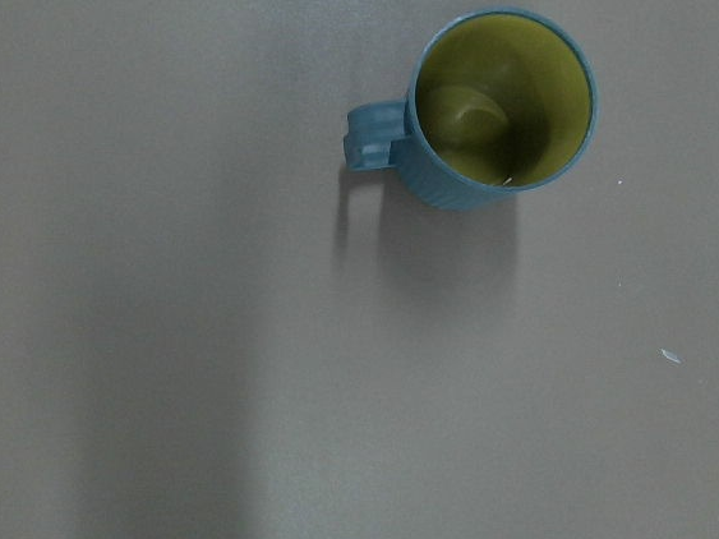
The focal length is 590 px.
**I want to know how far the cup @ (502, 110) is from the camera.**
13.7 inches.

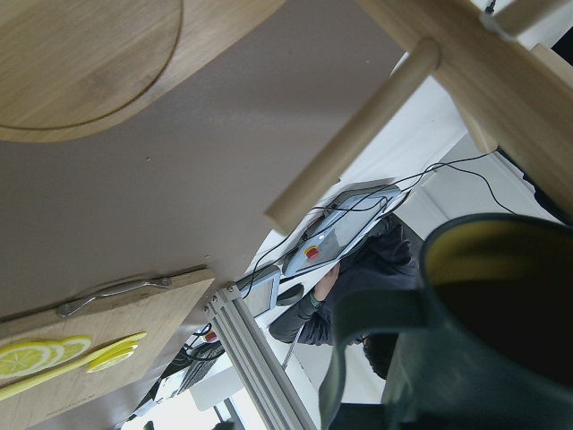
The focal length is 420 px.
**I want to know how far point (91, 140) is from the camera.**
10.1 inches.

